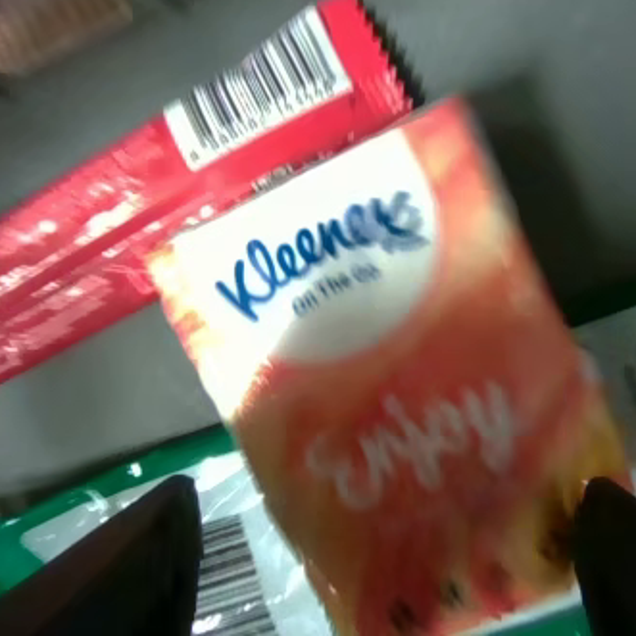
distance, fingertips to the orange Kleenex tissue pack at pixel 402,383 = 2.2 centimeters
